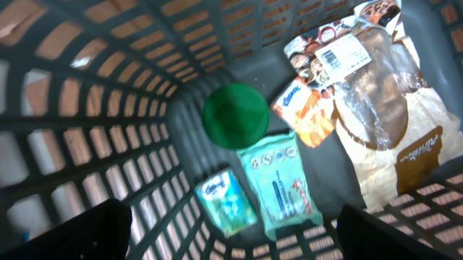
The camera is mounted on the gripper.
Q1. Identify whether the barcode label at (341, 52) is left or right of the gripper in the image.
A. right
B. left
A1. A

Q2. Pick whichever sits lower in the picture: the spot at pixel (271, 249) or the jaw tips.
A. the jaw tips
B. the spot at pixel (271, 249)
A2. B

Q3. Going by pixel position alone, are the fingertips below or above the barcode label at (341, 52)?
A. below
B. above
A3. A

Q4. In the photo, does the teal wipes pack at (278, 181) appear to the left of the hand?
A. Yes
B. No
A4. B

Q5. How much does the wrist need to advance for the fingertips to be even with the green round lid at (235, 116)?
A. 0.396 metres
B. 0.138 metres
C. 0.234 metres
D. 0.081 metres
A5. B

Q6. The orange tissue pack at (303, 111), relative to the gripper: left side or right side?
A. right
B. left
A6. A

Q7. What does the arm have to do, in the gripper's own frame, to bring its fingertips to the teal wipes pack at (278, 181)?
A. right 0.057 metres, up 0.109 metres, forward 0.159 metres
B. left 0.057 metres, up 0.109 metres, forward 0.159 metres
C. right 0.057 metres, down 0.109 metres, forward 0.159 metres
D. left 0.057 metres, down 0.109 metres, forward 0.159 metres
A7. C

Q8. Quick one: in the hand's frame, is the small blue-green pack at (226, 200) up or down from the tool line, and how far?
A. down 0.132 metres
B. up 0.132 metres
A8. A

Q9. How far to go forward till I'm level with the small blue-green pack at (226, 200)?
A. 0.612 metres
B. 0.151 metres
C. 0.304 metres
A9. B

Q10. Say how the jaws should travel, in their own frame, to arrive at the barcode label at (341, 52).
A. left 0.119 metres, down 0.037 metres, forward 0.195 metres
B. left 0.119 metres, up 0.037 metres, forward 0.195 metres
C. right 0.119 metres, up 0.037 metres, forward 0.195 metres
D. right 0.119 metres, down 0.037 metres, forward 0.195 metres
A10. C

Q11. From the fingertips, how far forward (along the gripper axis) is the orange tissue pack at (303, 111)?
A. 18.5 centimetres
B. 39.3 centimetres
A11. A

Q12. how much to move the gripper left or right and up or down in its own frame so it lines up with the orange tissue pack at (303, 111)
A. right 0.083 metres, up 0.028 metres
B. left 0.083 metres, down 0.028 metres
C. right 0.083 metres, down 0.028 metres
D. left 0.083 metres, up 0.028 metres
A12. C

